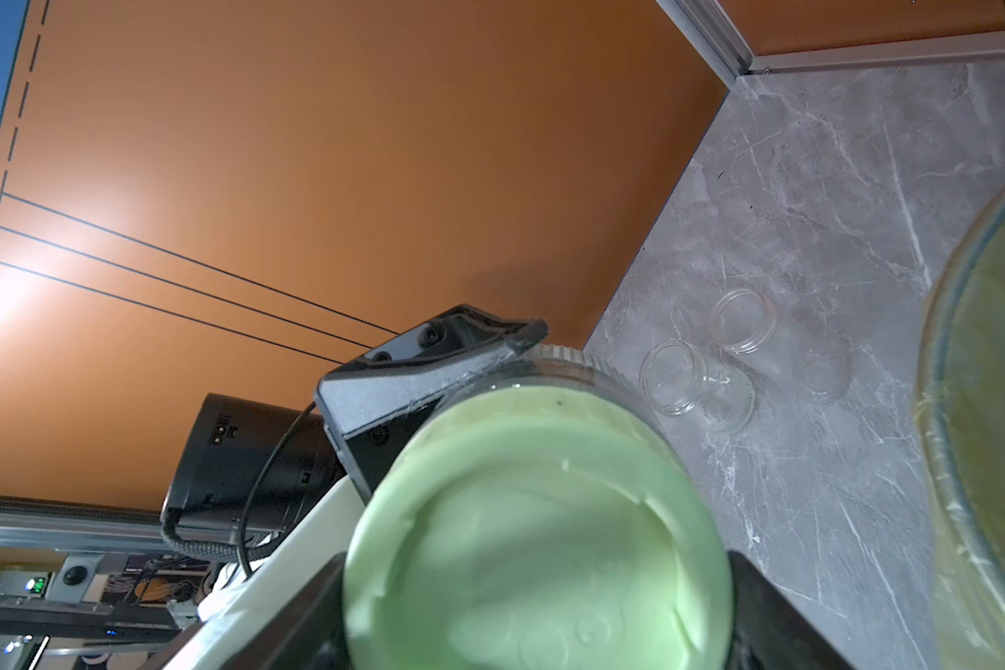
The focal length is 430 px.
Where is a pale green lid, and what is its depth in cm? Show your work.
Position in the image: (540, 578)
Opposite edges: (348, 554), (724, 554)
Size in pixels = 724 − 348 = 376 px
True size ≈ 7.2 cm
Distance from the camera = focal length × true size / size in pixels = 430 × 7.2 / 376 = 8.2 cm
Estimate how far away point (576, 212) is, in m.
0.717
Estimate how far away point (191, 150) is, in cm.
49.0
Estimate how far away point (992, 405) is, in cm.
17.5
